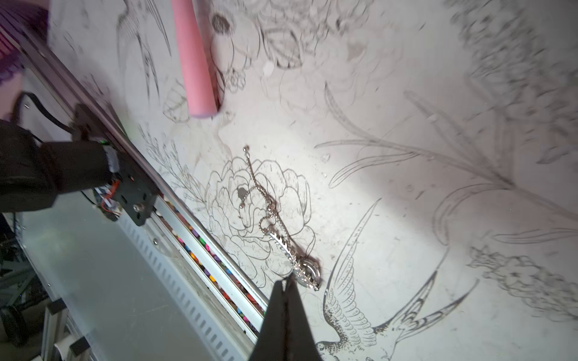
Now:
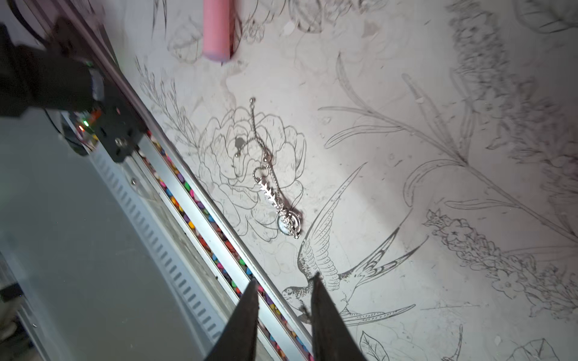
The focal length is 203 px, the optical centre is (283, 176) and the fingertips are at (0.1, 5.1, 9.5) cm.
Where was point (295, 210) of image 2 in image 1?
[311, 259]
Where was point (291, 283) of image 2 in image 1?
[322, 337]
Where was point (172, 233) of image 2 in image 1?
[196, 289]
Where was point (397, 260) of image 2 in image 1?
[442, 310]
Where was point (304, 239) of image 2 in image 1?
[326, 289]
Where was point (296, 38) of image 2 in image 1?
[277, 77]
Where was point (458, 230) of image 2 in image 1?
[520, 270]
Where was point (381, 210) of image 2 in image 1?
[410, 252]
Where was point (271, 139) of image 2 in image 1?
[271, 185]
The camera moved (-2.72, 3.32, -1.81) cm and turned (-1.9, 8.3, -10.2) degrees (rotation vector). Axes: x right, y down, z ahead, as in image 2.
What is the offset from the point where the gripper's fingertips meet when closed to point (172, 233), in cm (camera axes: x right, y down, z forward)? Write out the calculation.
In image 1: (196, 289)
Lens distortion: small, but non-square pixels can throw off triangulation
Depth: about 26.8 cm
Right of the camera: about -14.7 cm
Down from the camera: about 7.0 cm
From the fingertips = (right, down, depth) - fingertips = (-14.7, 7.0, 26.8) - (0.1, 5.1, 9.5) = (-14.8, 1.9, 17.3) cm
Between the fingers? no
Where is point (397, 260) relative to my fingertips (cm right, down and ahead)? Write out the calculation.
In image 1: (442, 310)
Lens distortion: small
Corrected for the turn = (442, 310) rotated by (1.9, -8.3, 10.2) degrees = (375, 310)
Disparity in y = 310 - 260 = 50 px
Pixels from centre = 310 - 176 = 134 px
Depth = (focal length * move down - pixels from centre * move ahead) / disparity = (203 * 3.32 - 134 * (-1.81)) / 50 = (673.96 - (-242.54)) / 50 = 916.5 / 50 = 18.3 cm
Right of the camera: about 10.2 cm
Down from the camera: about 7.0 cm
From the fingertips = (right, down, depth) - fingertips = (10.2, 7.0, 18.3) - (0.1, 5.1, 9.5) = (10.1, 1.9, 8.8) cm
Between the fingers? no
